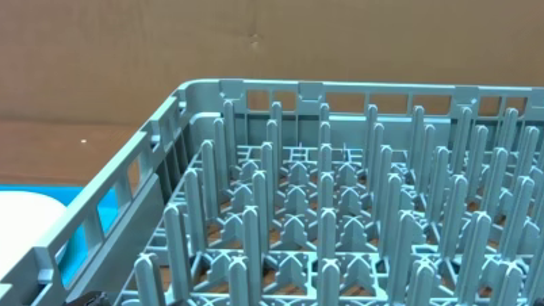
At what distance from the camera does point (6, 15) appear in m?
0.642 m
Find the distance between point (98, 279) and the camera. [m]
0.302 m
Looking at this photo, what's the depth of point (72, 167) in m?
0.573 m
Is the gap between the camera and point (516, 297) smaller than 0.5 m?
yes
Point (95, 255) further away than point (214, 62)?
no
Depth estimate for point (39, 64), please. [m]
0.665 m
